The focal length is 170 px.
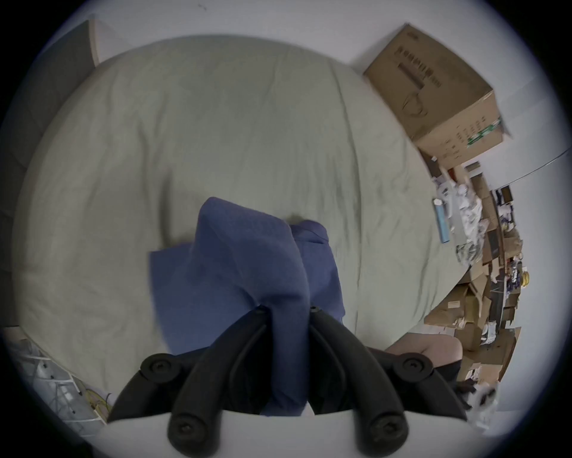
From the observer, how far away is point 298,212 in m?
0.25

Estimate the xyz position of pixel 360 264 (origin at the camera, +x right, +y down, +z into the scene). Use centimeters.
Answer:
(12.3, 5.8, 26.3)

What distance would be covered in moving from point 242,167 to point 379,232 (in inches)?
10.77

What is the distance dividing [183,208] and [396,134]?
27.21 inches

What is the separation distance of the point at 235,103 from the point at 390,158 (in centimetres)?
41.5

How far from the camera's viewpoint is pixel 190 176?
20.9 centimetres

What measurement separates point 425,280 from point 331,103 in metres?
0.54

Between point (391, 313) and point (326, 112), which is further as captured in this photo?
point (326, 112)

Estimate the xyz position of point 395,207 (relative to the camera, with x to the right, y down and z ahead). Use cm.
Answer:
(25.3, -5.0, 33.9)

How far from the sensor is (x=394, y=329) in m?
0.26

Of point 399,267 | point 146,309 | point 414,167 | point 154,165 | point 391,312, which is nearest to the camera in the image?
point 146,309

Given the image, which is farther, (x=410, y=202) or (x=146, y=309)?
(x=410, y=202)

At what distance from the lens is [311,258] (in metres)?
0.21

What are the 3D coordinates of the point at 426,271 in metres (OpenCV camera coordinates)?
(0.375, 0.111, 0.343)

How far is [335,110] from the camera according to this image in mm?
366

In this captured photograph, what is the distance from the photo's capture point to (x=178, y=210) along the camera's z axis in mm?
193

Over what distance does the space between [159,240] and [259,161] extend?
0.18m

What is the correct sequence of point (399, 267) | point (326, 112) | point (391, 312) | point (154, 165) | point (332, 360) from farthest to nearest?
point (326, 112), point (399, 267), point (391, 312), point (154, 165), point (332, 360)

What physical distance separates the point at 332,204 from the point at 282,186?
89 millimetres

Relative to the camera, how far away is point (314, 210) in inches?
10.12

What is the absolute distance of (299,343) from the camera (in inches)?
2.93

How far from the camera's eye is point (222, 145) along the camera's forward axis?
0.774 feet
